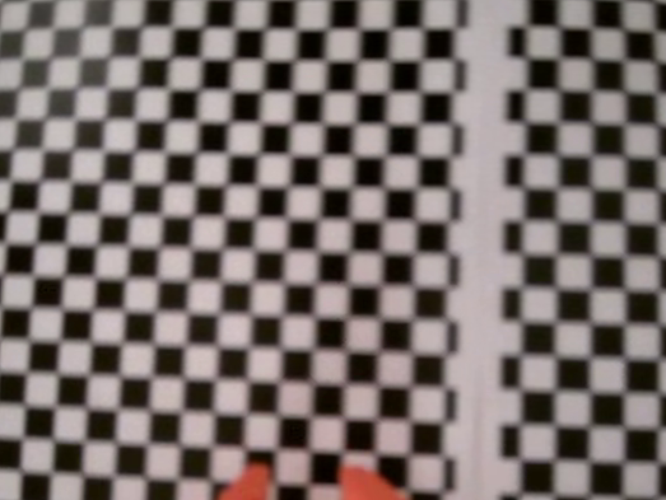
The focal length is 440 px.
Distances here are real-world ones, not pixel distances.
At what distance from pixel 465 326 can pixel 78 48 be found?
99 mm

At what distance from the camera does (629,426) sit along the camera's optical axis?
88 millimetres

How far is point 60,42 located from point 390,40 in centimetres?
6.9

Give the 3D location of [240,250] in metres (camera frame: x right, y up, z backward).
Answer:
(-0.019, 0.000, -0.091)

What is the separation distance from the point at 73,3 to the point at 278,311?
0.256ft

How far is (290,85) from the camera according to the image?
9.4 centimetres

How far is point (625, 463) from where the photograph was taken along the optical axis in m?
0.09

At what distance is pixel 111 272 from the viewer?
9.1 cm

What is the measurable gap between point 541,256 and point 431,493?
2.07 inches

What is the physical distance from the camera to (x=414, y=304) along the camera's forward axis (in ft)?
0.29

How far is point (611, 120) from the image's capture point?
0.306ft

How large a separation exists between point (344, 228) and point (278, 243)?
0.046 feet

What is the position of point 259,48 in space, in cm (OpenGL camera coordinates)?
(-1.5, 4.2, -9.4)

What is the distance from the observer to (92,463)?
8.8cm

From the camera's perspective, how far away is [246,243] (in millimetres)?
91

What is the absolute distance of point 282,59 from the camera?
0.309ft

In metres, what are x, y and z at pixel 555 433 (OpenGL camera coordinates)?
(0.044, -0.037, -0.088)
